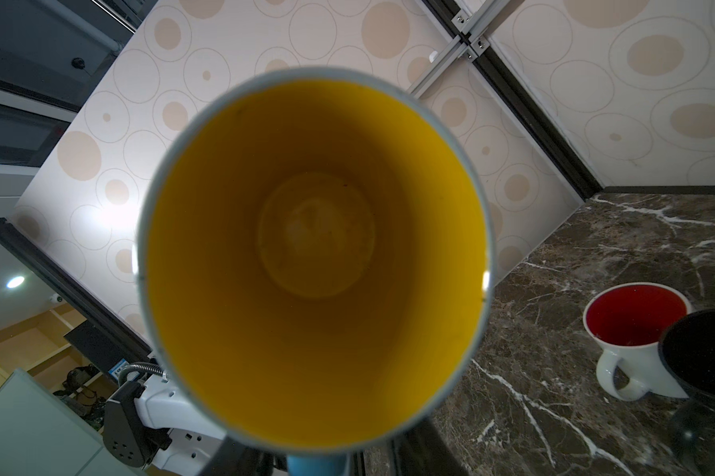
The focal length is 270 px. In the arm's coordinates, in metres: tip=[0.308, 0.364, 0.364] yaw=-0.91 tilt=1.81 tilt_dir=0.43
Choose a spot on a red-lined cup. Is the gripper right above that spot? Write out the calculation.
Red-lined cup: at (633, 327)
Going straight down, the gripper lands: below the image
Gap right in the image: about 0.211 m
Gap up in the image: about 0.219 m
Image right, in the arm's axes = (cos(yaw), sin(yaw)) = (cos(-0.91), sin(-0.91)) = (0.614, -0.790)
Image up, in the arm's axes = (-sin(yaw), cos(yaw)) = (0.790, 0.614)
Move = gap right * image right + gap up * image up = 0.211 * (0.614, -0.790) + 0.219 * (0.790, 0.614) = (0.303, -0.032) m
New position = tip + move = (0.308, 0.364) + (0.303, -0.032) = (0.611, 0.332) m
Distance to move = sqrt(0.303^2 + (-0.032)^2) = 0.305 m
Lined up (within 0.02 m)? 0.305 >= 0.02, so no
